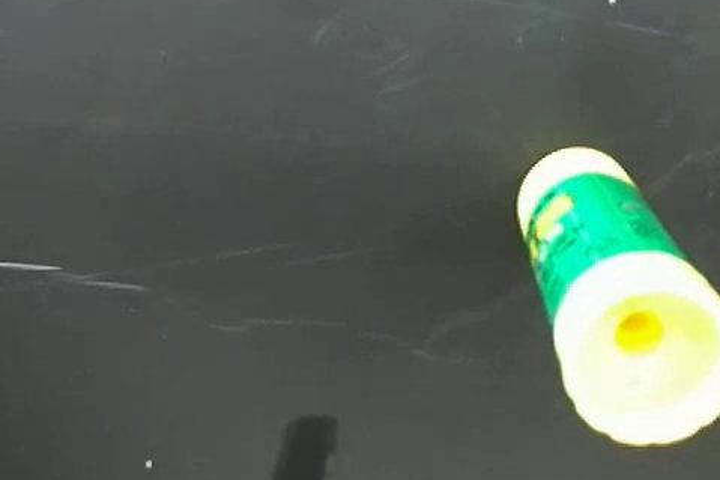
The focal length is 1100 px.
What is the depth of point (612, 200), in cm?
23.5
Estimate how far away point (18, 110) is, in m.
0.286
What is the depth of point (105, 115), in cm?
28.6
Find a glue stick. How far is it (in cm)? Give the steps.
Position in the image: (650, 349)
Endpoints: (555, 345), (678, 251)
Apparent size = √((678 − 555)² + (345 − 251)²) = 155 px
Physical size ≈ 2.7 cm
Depth = focal length × physical size / apparent size = 1100 × 2.7 / 155 = 19.2 cm
